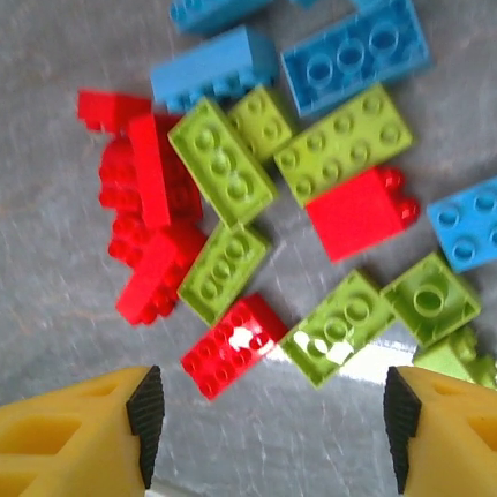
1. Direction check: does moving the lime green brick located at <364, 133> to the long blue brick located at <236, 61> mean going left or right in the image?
left
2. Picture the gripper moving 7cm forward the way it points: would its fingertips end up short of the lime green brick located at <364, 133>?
yes
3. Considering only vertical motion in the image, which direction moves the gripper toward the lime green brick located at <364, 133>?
up
